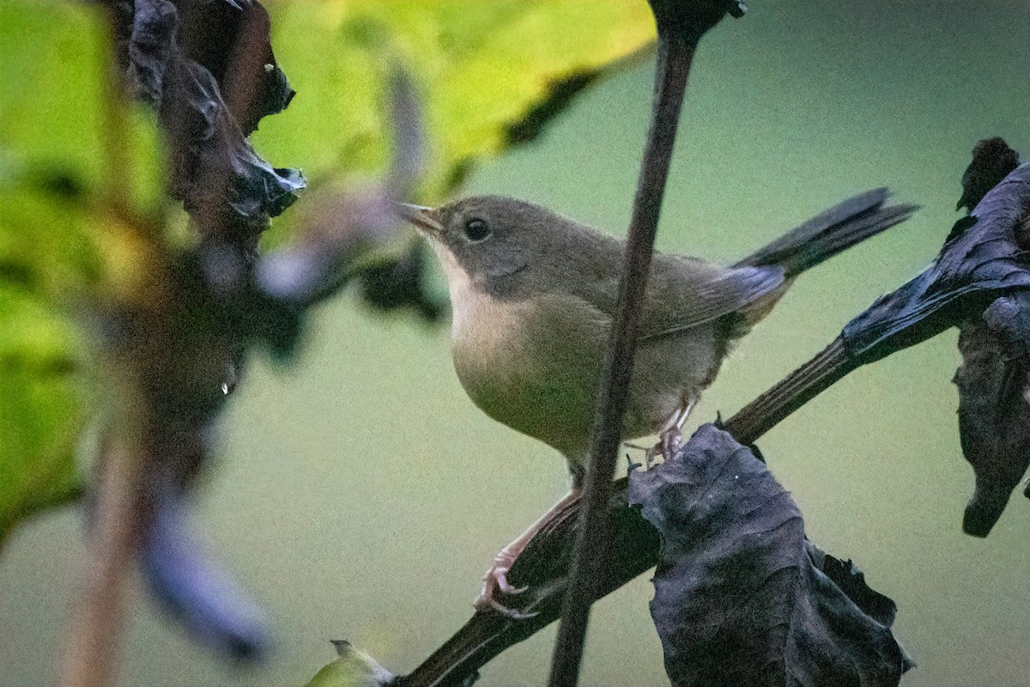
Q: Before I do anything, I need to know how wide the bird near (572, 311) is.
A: 4.9 cm
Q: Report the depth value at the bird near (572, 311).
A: 32.2 cm
